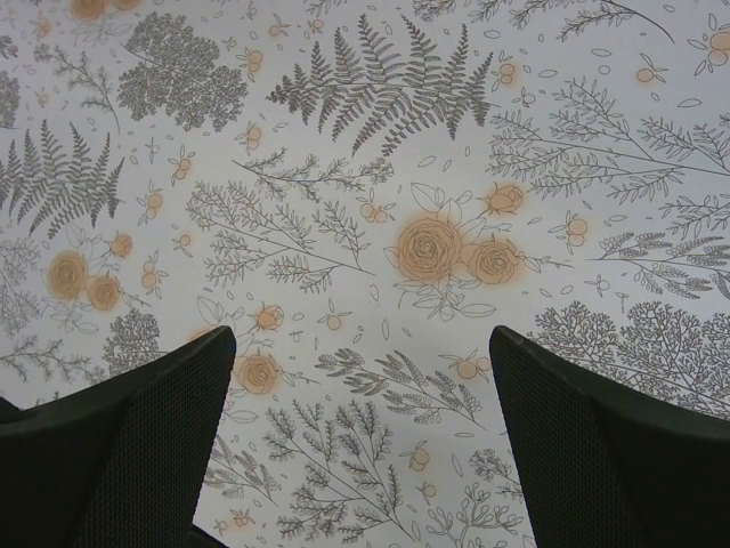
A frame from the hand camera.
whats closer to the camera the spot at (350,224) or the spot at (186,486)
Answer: The spot at (186,486)
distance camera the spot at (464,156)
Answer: ~28.3 cm
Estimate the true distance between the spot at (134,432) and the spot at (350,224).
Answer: ~22.6 cm
